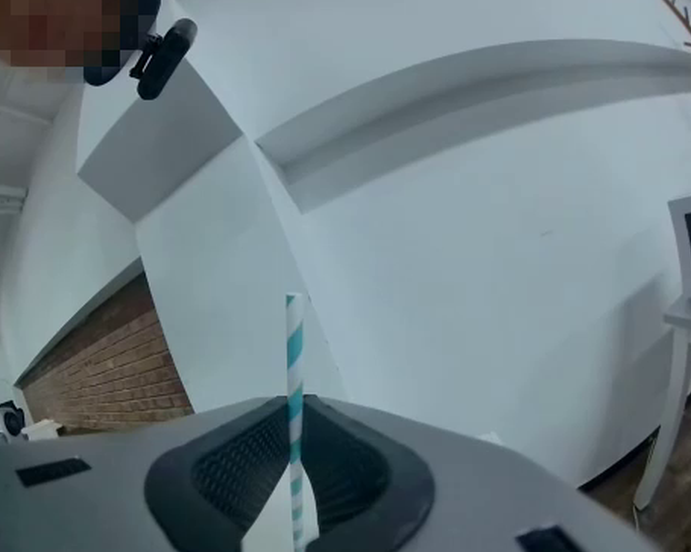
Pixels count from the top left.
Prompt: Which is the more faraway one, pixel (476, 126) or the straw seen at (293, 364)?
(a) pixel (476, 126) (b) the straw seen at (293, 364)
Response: a

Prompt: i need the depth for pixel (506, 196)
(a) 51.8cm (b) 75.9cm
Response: a

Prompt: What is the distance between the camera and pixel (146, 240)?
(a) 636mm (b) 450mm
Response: b

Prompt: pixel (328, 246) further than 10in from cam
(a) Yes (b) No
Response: a

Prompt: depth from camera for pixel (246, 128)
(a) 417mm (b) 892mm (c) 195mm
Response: a

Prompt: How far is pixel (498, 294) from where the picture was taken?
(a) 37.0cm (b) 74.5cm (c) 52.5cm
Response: c

